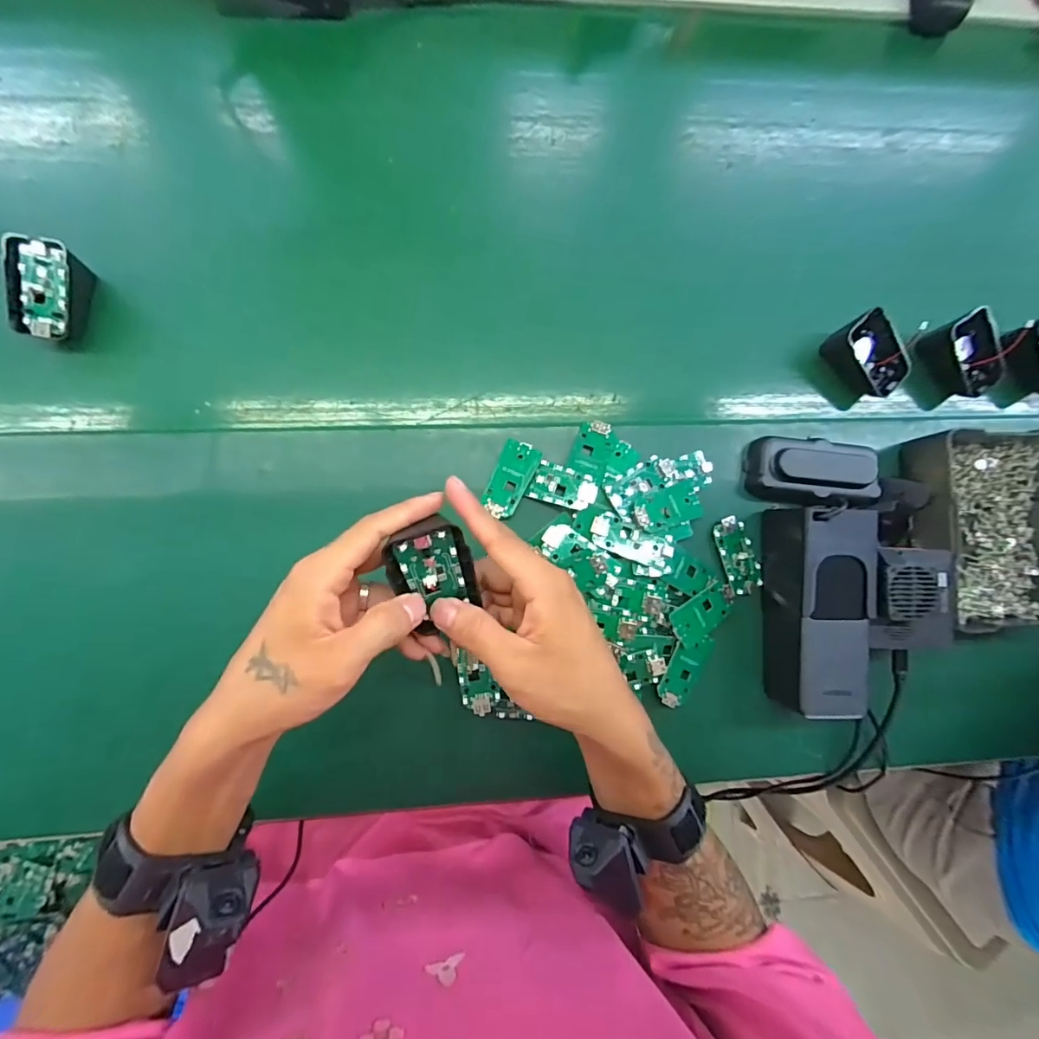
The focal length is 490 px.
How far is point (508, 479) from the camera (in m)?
0.390
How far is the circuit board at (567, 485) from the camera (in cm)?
39.2
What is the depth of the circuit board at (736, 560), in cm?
40.8
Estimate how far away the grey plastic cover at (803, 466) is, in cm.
40.7
